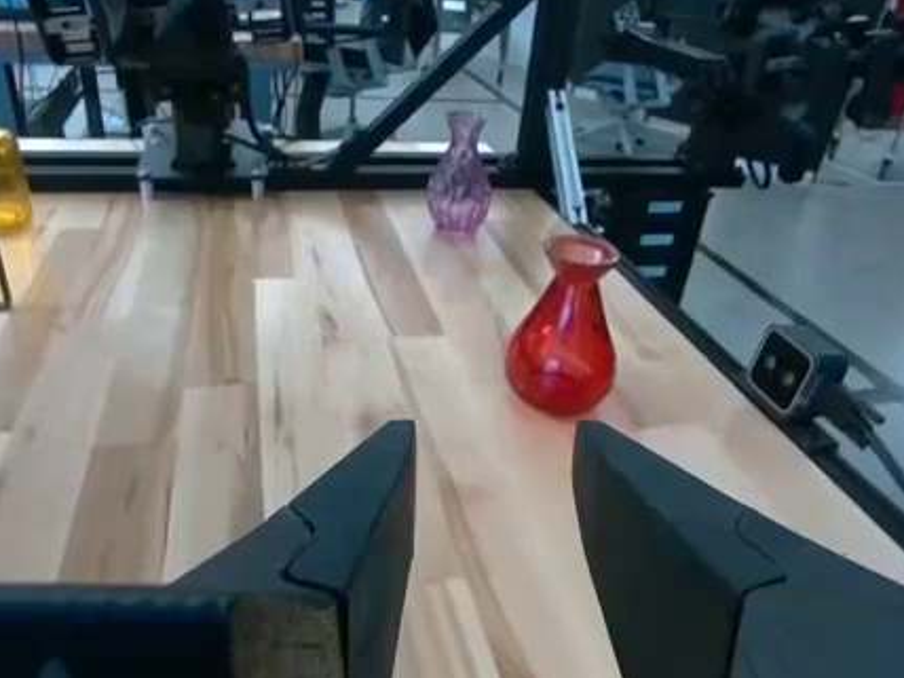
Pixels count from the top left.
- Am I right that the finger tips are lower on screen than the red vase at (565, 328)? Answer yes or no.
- Yes.
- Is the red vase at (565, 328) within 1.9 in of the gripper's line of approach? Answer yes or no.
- no
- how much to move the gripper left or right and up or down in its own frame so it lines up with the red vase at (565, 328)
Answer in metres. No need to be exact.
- Move 0.06 m to the right and 0.08 m down.
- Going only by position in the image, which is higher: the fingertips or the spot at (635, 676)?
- The fingertips are higher in the image.
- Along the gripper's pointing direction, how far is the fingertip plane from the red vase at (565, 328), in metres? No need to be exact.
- The red vase at (565, 328) is 0.29 m ahead.
